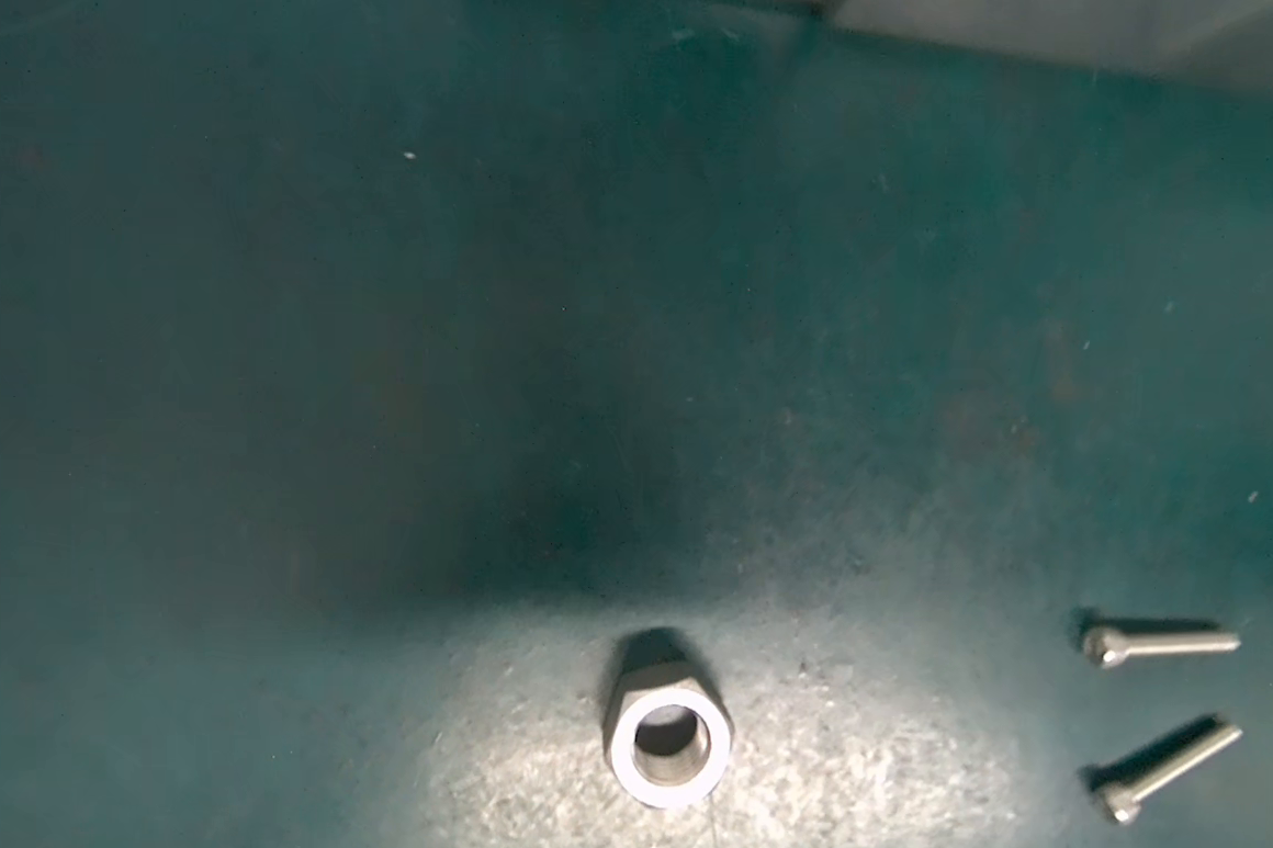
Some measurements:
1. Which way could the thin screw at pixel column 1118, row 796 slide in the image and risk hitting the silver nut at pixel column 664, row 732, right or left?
Left
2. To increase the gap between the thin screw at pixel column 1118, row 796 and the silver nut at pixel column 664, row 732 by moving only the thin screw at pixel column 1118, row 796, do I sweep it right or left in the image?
Right
